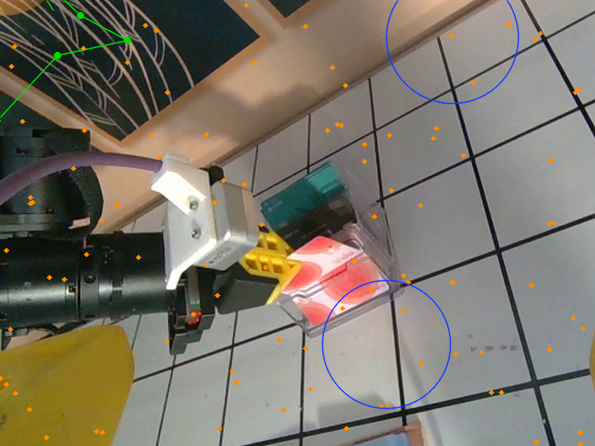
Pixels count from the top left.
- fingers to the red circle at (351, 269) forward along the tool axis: 25 cm.
